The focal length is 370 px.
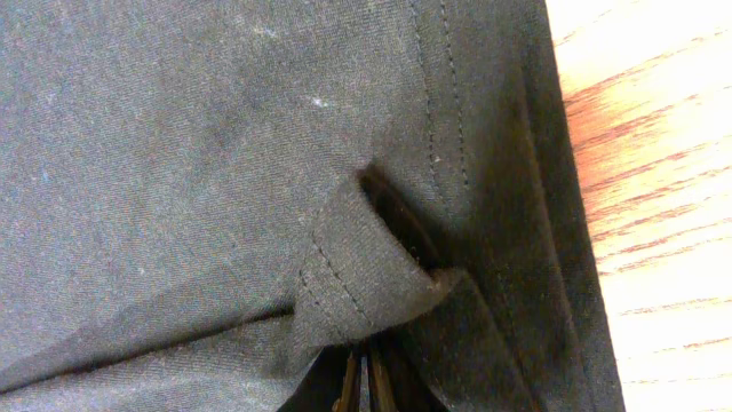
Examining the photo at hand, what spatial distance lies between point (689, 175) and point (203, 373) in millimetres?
131

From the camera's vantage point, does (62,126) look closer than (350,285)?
No

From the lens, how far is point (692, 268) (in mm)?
75

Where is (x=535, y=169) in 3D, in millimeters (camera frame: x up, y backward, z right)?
(7, -78, 36)

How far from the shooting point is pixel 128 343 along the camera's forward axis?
12.2 centimetres

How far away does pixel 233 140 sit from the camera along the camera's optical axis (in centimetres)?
9.3

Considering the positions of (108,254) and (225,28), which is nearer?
(225,28)

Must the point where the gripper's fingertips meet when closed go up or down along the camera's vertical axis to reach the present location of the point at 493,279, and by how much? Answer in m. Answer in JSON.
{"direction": "up", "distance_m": 0.018}

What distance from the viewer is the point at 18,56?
105 millimetres

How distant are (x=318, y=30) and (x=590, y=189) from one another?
0.07 metres

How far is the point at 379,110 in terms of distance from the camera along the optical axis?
0.268 ft

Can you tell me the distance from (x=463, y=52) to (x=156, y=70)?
0.08 m

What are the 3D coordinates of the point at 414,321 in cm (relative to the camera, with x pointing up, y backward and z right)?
(-2.8, -8.9, 1.2)

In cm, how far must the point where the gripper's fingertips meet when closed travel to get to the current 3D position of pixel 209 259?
4.7

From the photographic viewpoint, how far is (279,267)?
0.10m

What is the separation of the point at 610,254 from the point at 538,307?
0.74 inches

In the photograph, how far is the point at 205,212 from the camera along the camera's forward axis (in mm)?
100

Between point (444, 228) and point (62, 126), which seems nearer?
point (444, 228)

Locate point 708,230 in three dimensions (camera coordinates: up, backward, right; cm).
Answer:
(-0.5, -7.3, 6.9)

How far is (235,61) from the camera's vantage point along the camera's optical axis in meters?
0.09

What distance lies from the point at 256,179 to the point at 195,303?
0.04 meters

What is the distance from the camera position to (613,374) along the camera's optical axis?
0.08m

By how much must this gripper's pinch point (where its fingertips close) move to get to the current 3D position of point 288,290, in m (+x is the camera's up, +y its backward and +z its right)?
(0.012, -0.004, -0.019)

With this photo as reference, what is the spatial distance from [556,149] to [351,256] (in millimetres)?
49

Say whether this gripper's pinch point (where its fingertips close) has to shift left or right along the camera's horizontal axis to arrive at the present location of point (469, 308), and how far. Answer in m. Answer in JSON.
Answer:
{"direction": "right", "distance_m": 0.025}
